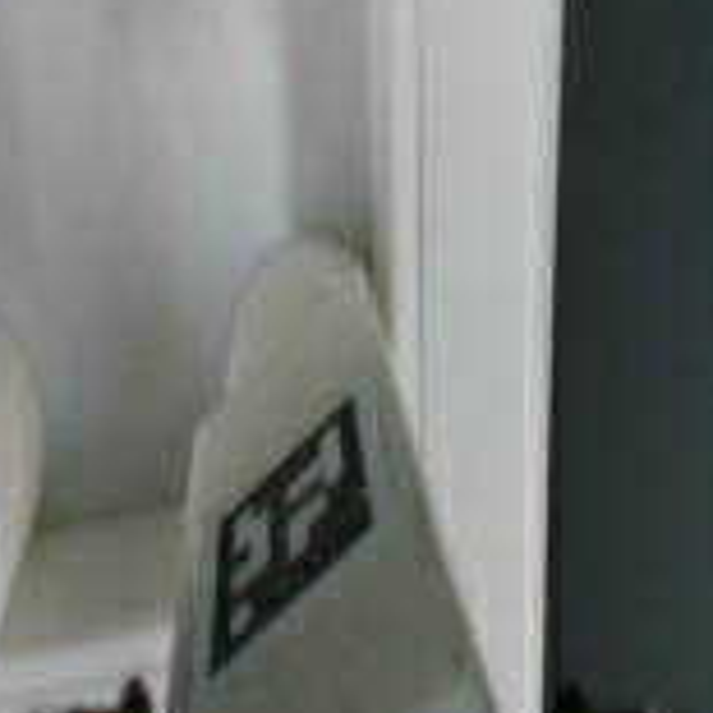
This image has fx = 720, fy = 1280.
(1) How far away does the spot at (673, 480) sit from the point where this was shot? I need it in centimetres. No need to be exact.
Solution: around 16cm
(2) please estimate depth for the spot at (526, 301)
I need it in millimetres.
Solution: around 120mm
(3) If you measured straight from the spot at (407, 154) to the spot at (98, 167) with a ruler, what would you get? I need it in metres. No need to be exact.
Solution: around 0.06m
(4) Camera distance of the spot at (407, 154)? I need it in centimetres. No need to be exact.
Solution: around 11cm
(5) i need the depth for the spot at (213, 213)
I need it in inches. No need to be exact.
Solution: around 5in
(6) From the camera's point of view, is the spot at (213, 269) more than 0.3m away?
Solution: no
